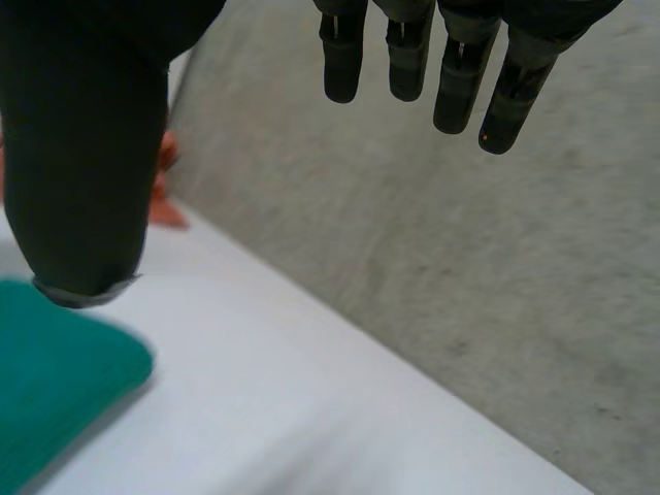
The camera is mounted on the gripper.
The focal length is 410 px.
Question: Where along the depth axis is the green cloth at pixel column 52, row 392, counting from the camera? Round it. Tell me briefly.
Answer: About 31 centimeters.

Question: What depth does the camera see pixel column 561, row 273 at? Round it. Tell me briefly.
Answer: Roughly 58 centimeters.

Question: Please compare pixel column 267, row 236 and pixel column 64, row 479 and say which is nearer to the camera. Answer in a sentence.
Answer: It looks like pixel column 64, row 479 is nearer.

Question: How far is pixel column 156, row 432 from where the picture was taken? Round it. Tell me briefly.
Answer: Estimated at 33 centimeters.

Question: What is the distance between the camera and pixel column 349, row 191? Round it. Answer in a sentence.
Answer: It's 73 centimeters away.

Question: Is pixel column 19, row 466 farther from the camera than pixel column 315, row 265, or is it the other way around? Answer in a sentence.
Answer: Pixel column 315, row 265 lies farther out.

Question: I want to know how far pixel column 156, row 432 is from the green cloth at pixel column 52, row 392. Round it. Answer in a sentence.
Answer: It comes to 8 centimeters.

